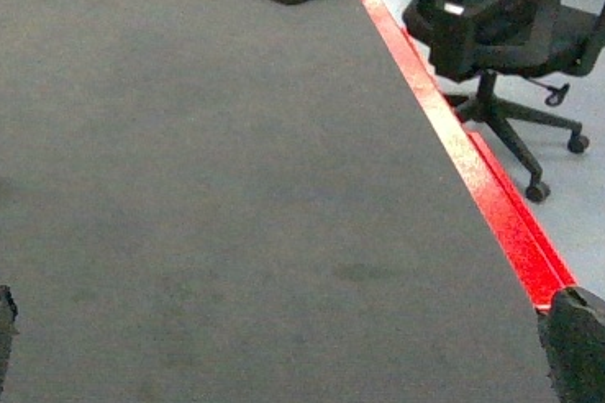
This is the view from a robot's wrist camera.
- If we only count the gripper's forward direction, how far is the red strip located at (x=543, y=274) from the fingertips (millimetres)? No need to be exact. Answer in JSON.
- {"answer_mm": 270}
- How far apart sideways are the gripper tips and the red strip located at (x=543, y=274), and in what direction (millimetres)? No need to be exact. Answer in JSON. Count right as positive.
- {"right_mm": 207}
